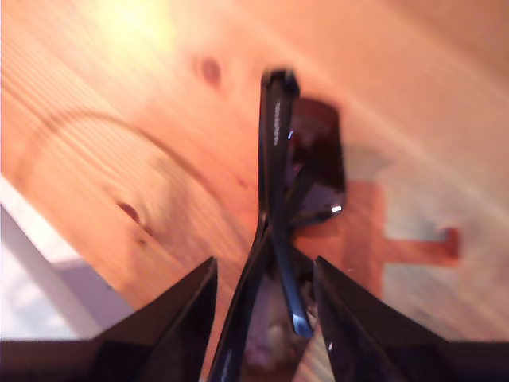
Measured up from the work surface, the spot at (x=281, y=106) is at 2.2 inches.
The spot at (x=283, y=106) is 2.2 inches above the work surface.
